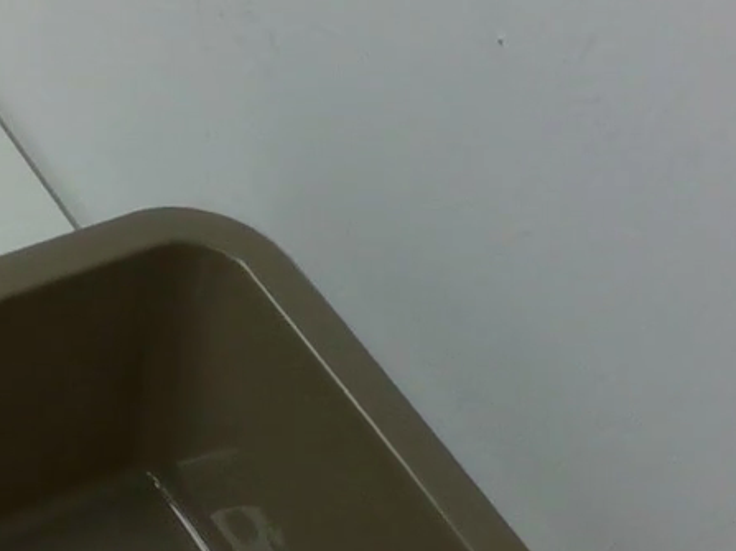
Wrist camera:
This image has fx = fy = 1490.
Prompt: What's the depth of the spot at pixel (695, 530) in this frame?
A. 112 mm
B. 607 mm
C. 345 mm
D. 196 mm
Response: C

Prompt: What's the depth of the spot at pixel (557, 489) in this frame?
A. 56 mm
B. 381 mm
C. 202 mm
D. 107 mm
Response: B

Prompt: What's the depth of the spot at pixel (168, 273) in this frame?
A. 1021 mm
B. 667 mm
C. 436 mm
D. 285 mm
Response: C

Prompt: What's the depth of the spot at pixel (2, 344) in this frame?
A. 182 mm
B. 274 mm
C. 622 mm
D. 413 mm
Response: D

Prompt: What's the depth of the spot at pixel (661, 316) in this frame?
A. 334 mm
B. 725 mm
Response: A

